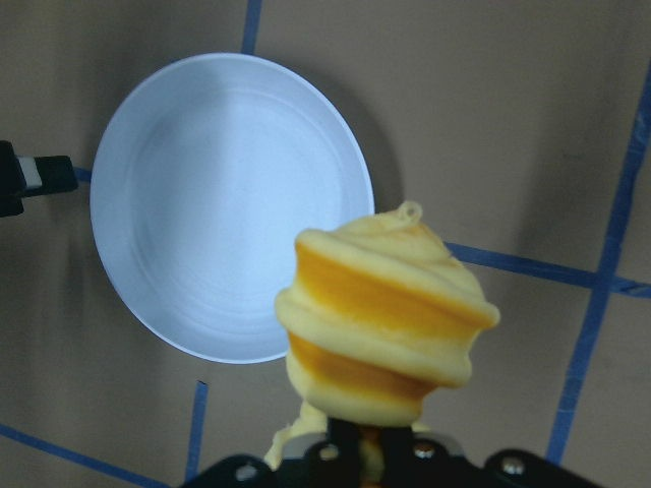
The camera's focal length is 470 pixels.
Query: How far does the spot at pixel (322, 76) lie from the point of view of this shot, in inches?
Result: roughly 11.9in
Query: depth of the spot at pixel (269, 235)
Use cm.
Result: roughly 32.4cm
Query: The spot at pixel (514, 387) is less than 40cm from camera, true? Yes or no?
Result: yes
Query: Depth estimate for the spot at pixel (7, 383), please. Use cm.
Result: roughly 39.9cm
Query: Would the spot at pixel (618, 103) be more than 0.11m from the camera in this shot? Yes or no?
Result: yes
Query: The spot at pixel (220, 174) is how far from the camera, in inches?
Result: roughly 12.8in
